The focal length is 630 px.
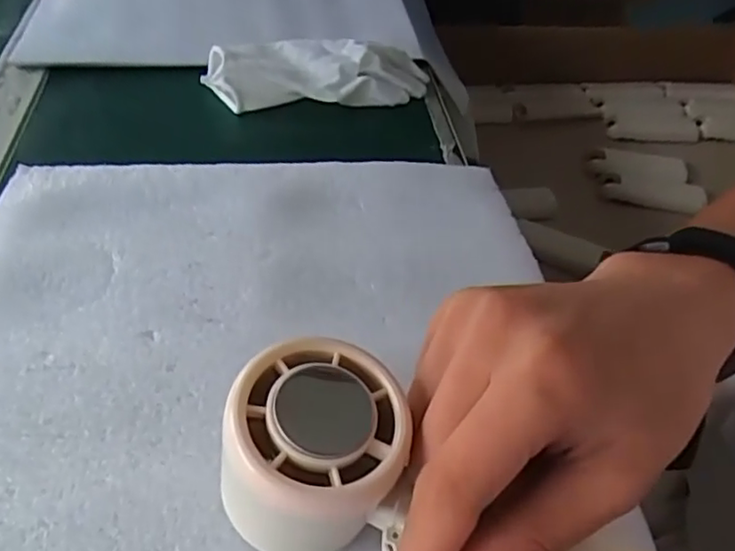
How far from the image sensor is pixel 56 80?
0.463m

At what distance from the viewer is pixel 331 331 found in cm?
28.1

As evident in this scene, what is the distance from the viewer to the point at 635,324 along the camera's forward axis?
19.3 cm

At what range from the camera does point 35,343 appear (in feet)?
0.847

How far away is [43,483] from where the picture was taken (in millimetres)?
215

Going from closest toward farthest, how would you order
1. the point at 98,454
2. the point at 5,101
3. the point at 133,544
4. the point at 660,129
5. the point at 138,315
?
1. the point at 133,544
2. the point at 98,454
3. the point at 138,315
4. the point at 5,101
5. the point at 660,129

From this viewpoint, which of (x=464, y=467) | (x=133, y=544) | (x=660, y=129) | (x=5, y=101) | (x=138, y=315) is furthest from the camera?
(x=660, y=129)

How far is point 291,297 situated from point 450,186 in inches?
5.24

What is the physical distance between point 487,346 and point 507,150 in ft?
2.228

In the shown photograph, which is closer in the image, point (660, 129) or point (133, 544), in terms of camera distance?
point (133, 544)

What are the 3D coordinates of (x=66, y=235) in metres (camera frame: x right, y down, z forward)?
(-0.152, -0.020, 0.310)

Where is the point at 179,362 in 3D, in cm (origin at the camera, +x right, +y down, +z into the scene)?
(-7.7, 3.6, 25.6)

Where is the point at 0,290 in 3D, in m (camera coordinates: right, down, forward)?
(-0.168, 0.007, 0.281)

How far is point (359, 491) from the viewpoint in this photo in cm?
17.2

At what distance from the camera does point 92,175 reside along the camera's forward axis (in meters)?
0.347

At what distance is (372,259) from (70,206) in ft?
0.531

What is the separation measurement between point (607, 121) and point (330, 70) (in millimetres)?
454

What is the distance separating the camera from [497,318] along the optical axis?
0.606 feet

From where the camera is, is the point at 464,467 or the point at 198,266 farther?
the point at 198,266

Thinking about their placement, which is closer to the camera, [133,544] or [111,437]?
[133,544]

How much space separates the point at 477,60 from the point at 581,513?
0.729 metres

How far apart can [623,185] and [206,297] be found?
546mm

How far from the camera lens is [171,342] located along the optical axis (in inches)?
10.38
